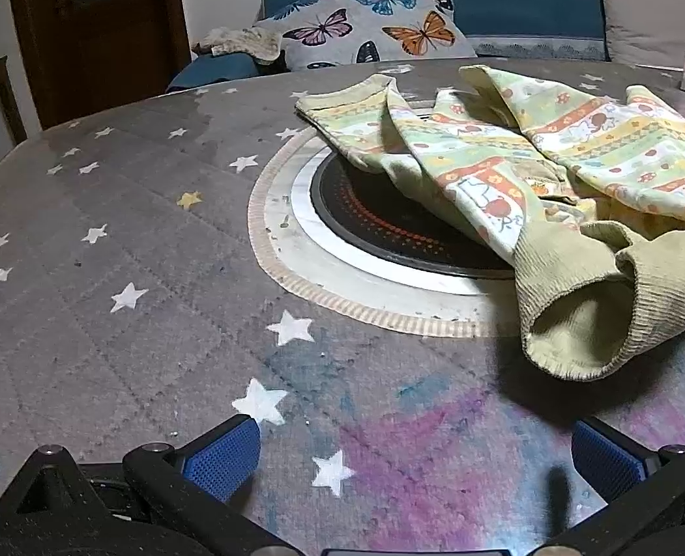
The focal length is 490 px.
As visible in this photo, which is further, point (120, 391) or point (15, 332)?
point (15, 332)

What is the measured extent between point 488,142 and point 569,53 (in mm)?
1739

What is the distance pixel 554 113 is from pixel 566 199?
0.14 meters

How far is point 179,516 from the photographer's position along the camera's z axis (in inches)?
2.85

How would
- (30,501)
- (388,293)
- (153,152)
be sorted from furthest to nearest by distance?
(153,152) > (388,293) > (30,501)

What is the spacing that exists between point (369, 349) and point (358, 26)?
147.9cm

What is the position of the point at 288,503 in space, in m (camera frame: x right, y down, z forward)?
(-0.020, 0.075, 0.151)

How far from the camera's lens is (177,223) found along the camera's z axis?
0.31 metres

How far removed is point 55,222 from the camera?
1.145 ft

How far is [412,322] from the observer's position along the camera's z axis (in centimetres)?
21.1

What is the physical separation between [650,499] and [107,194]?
410 mm

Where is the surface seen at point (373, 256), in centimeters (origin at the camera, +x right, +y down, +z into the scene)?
(1.7, -1.2, 25.8)

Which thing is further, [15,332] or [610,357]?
[15,332]

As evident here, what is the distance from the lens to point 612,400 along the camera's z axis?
16.3 cm

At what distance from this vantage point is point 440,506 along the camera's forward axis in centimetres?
14.3

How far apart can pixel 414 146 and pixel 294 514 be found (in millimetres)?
224

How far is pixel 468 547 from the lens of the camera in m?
0.13

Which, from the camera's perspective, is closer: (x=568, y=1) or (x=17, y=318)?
(x=17, y=318)

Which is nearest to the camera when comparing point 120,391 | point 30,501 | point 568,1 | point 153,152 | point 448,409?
point 30,501

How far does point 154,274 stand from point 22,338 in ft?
0.30

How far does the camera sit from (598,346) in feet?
0.50

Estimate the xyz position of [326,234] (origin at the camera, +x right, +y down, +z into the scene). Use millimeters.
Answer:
(-10, -25, 281)

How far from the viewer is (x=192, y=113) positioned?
505 millimetres
